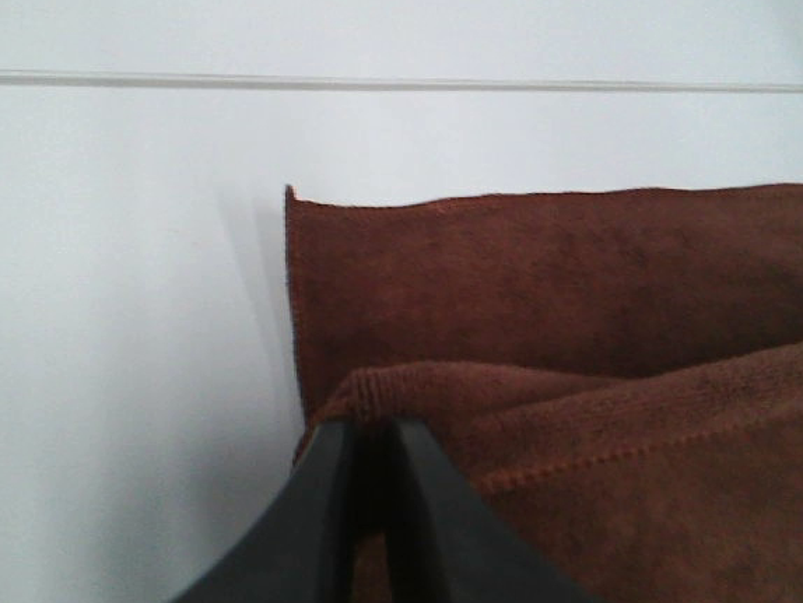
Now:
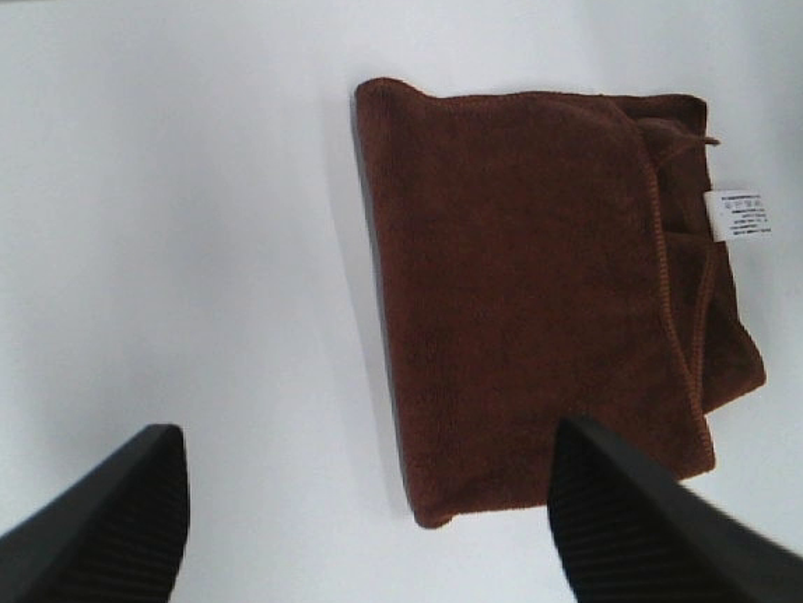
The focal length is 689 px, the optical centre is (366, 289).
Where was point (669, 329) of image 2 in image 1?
out of view
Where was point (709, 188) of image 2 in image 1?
out of view
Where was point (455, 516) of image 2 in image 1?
out of view
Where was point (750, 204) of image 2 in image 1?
out of view
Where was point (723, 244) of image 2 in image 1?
out of view
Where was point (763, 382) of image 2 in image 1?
out of view
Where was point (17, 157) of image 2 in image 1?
[268, 222]
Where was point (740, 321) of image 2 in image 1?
out of view
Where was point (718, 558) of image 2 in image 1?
on the gripper
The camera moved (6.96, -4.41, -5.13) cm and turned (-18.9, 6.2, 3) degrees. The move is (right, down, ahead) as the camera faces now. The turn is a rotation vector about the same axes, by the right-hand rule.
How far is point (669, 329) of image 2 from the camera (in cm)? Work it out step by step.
In image 1: out of view, so can't triangulate
Depth ≈ 32.7 cm
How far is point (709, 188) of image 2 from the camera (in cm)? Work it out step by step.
In image 1: out of view, so can't triangulate
Depth ≈ 34.7 cm
